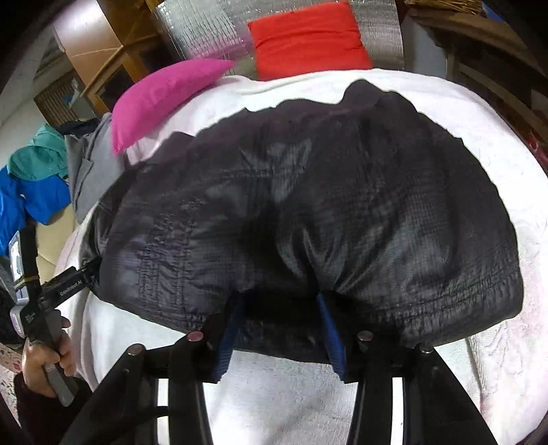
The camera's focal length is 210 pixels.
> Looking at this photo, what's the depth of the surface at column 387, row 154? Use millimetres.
Maybe 125 mm.
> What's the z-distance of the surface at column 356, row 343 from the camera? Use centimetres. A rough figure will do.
Estimated at 7 cm.
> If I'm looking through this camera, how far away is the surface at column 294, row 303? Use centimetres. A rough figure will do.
11 cm.
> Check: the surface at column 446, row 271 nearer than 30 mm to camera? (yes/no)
No
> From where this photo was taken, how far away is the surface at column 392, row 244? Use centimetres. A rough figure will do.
10 cm from the camera.
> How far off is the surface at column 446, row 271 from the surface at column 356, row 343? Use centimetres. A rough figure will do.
Around 6 cm.
